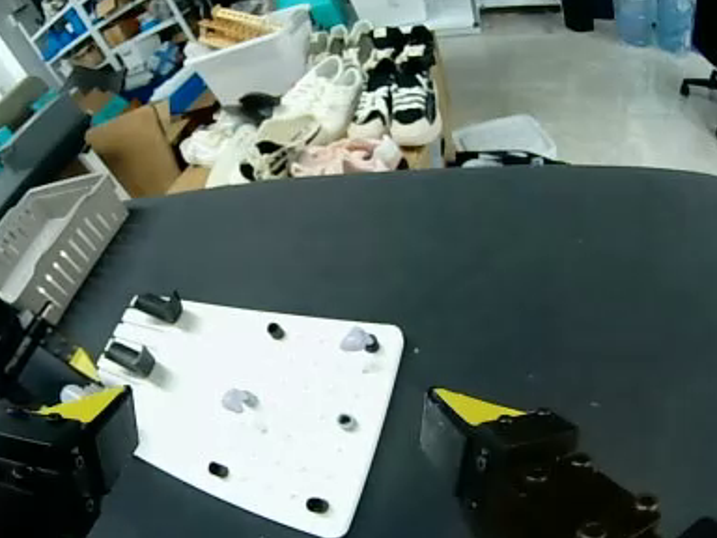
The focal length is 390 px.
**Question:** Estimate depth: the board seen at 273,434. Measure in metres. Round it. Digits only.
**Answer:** 0.26

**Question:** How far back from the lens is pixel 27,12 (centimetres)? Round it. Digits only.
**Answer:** 277

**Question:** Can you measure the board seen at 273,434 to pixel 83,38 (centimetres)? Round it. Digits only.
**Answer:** 462

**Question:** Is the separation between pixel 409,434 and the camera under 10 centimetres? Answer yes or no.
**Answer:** no

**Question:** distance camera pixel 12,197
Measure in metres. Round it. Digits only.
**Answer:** 0.95

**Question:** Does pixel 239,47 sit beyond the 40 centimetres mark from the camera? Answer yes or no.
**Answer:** yes

